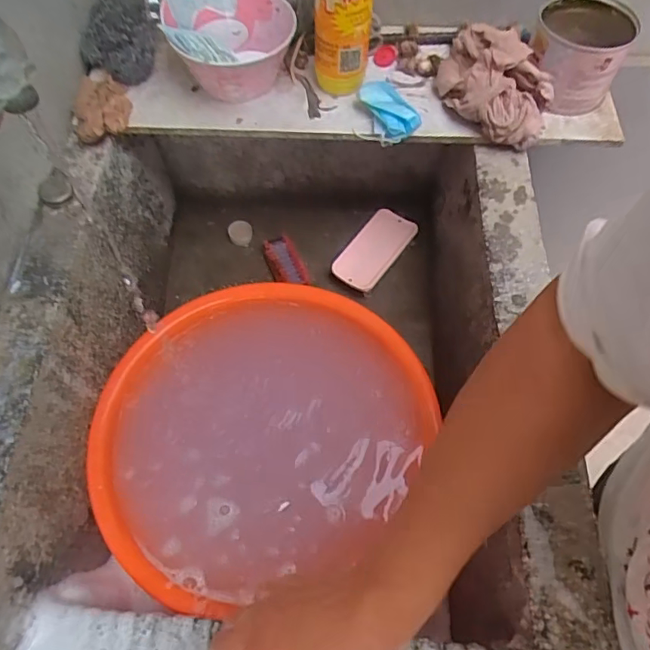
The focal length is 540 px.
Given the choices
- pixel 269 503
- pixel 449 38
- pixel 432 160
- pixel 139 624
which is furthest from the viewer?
pixel 432 160

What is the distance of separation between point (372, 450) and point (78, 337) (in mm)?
311

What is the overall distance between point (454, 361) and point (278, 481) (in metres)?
0.238

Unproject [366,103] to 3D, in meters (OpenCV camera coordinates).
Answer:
(0.044, -0.238, 0.583)

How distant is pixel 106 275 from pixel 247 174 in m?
0.271

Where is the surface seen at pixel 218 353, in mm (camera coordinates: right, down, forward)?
(-119, 32, 595)

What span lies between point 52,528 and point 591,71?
0.681 meters

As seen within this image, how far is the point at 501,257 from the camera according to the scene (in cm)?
52.1

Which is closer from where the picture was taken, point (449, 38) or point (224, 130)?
point (224, 130)

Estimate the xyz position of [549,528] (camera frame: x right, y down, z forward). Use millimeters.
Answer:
(167, 152, 397)

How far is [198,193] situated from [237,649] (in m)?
0.621

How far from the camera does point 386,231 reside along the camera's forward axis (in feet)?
2.484

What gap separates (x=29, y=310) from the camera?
488mm

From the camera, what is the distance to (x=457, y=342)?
603 millimetres

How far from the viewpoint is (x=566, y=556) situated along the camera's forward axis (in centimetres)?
38.8

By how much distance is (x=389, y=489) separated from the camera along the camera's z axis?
0.509m

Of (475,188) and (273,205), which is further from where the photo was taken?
(273,205)

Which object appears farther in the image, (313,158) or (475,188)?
(313,158)

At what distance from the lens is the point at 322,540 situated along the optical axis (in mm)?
490

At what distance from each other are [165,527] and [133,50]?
50.5 centimetres

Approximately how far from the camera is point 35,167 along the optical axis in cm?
53.7

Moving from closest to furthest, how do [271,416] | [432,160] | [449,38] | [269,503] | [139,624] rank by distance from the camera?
[139,624], [269,503], [271,416], [449,38], [432,160]

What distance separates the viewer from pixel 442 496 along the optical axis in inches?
12.13
